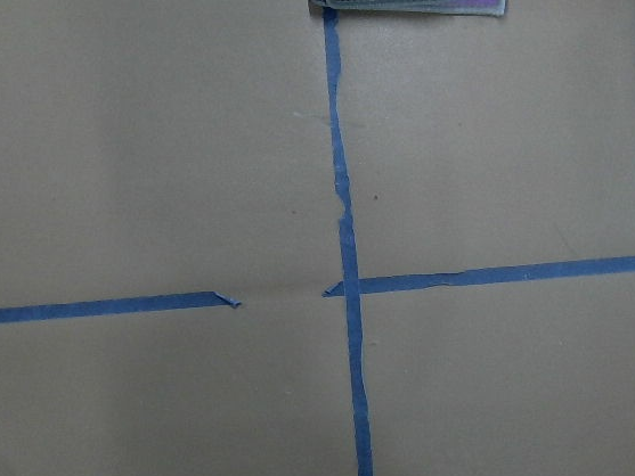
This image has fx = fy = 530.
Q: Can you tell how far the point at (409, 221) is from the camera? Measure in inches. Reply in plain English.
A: Estimated at 13.6 inches.
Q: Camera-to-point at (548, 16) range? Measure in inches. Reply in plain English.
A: About 13.9 inches from the camera.
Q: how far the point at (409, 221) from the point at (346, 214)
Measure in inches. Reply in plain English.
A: Around 1.7 inches, point to point.
